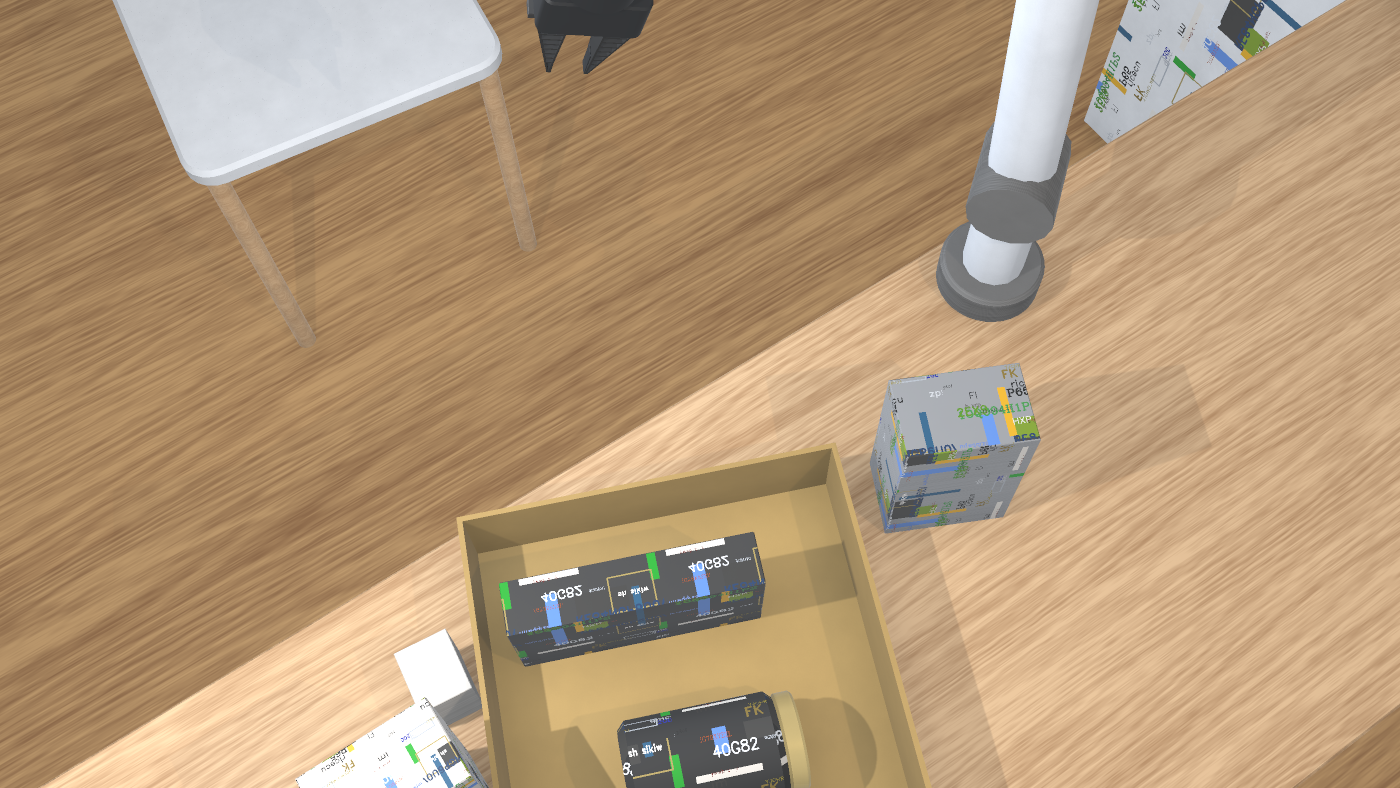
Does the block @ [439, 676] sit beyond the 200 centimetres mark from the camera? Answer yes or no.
no
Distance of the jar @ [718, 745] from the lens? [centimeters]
From the viewpoint of this photo, the jar @ [718, 745] is 96.0 centimetres away.
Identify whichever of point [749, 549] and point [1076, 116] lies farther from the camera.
Ranking point [749, 549] and point [1076, 116] by depth, the farther comes out as point [1076, 116].
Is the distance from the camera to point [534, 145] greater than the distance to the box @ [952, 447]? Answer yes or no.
yes
